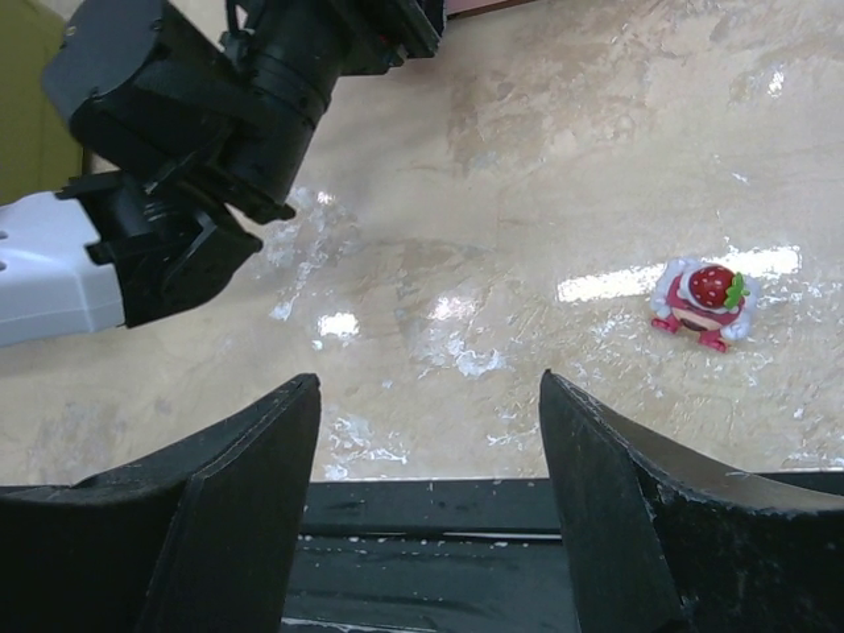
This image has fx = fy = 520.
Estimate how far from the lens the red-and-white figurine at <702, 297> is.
252 millimetres
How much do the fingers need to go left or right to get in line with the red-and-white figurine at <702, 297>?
133 millimetres to the right
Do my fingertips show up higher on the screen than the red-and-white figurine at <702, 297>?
no
